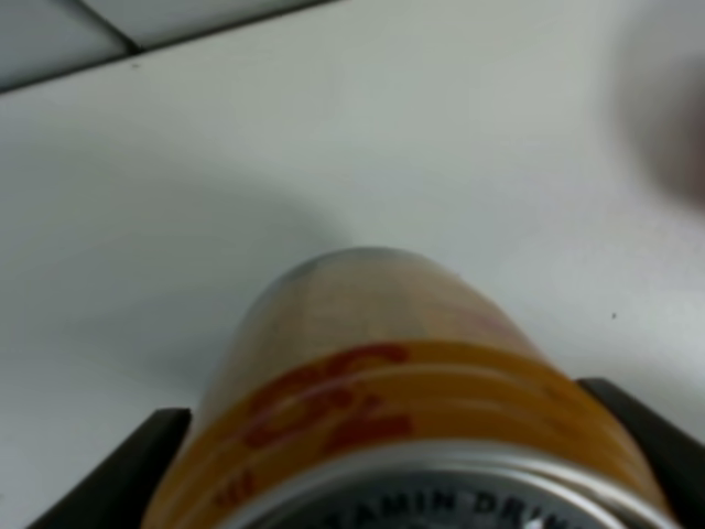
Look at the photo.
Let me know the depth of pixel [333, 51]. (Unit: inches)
7.1

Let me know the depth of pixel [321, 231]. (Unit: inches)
7.4

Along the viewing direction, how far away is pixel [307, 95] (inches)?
7.2

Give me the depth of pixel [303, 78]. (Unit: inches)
7.1

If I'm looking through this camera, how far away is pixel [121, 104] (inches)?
7.0

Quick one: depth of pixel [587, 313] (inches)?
7.7

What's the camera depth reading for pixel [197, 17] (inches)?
6.6

